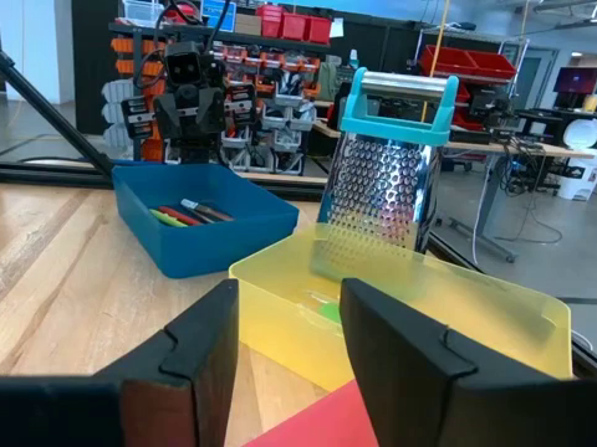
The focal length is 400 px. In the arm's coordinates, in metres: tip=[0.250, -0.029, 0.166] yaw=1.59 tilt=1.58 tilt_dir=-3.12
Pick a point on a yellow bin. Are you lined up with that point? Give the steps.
Yellow bin: pixel (503, 314)
Spot straight below the gripper: below the image
Offset right in the image ≈ 0.242 m
Offset up in the image ≈ 0.229 m
Image right, in the arm's axes = (cos(yaw), sin(yaw)) = (cos(1.59), sin(1.59)) = (-0.019, 1.000)
Image up, in the arm's axes = (-sin(yaw), cos(yaw)) = (-1.000, -0.019)
Move = offset right · image right + offset up · image up = 0.242 · (-0.019, 1.000) + 0.229 · (-1.000, -0.019) = (-0.234, 0.238) m
Goal = tip + move = (0.250, -0.029) + (-0.234, 0.238) = (0.016, 0.209) m
Length of the move = √((-0.234)² + 0.238²) = 0.334 m
Lined up (within 0.02 m)? 0.334 ≥ 0.02, so no
